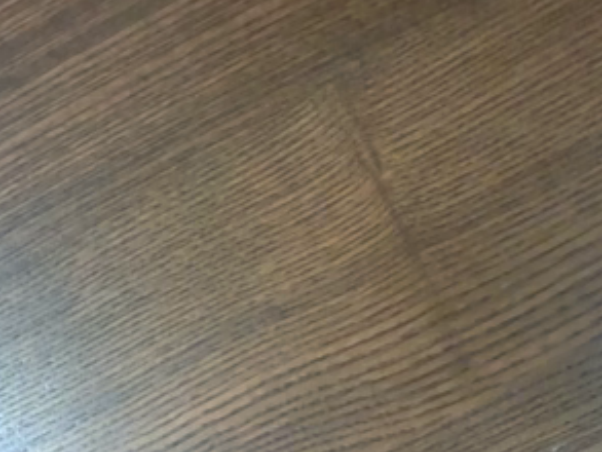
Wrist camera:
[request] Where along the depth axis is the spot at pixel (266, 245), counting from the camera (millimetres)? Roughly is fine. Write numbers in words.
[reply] One hundred ninety-nine millimetres.
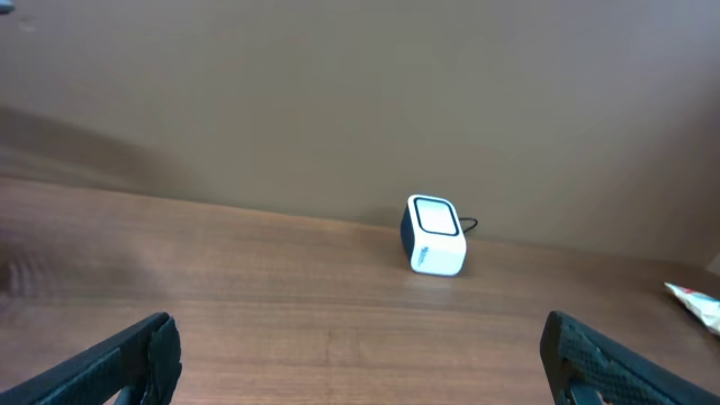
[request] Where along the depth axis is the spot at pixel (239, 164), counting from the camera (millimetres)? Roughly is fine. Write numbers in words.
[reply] Six hundred twenty-four millimetres.
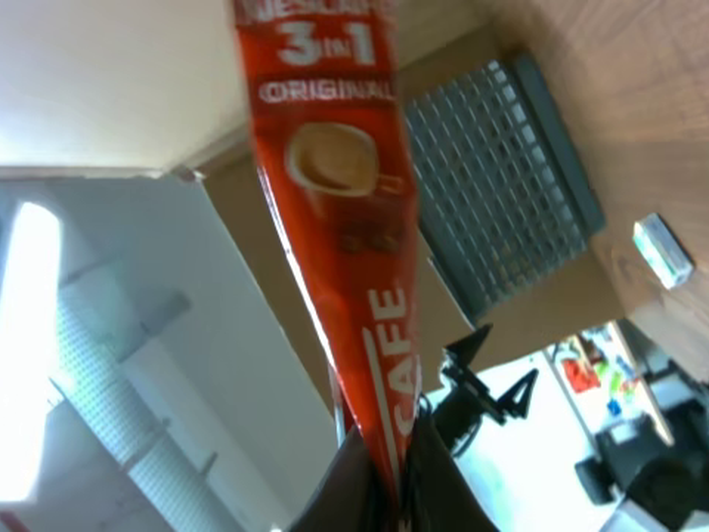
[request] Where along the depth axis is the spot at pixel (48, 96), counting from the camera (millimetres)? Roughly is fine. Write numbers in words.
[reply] Six hundred forty-one millimetres.
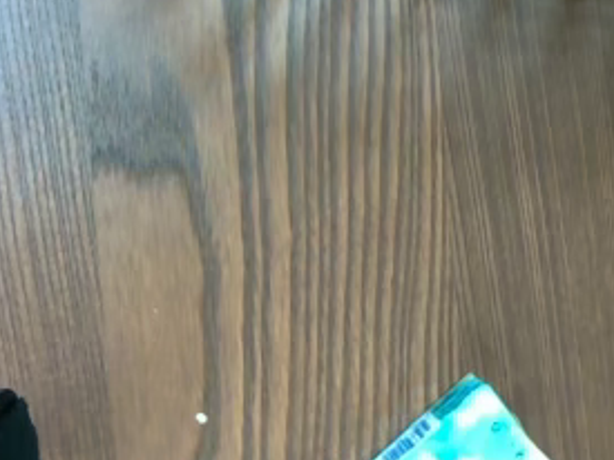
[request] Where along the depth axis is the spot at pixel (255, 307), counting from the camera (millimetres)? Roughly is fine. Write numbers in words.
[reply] Three hundred twenty millimetres.
